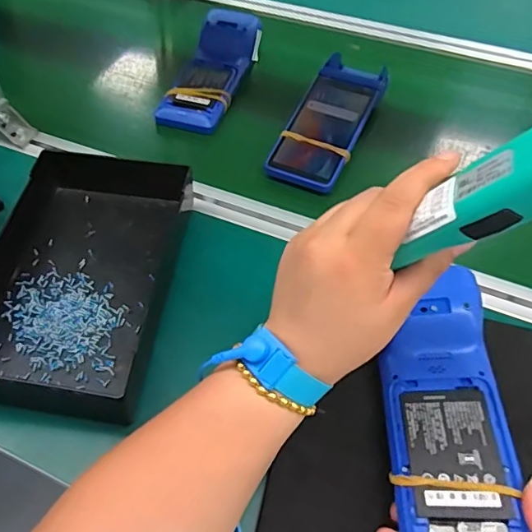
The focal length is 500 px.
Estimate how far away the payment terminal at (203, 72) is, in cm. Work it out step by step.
Edge pixels: (245, 13), (182, 130)
Physical size ≈ 17.8 cm
Size in pixels = √((245 - 182)² + (130 - 13)²) = 133 px
Distance from the camera = focal length · physical size / size in pixels = 500 · 17.8 / 133 = 66.9 cm
